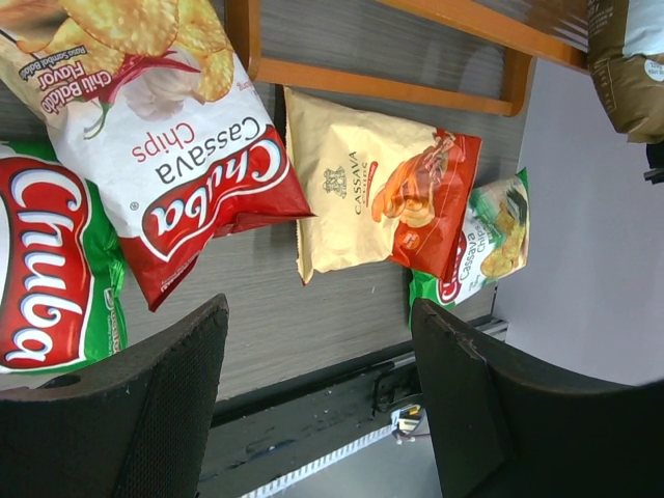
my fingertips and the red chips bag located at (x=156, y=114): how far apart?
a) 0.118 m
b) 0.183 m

b

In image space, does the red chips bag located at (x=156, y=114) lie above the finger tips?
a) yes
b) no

a

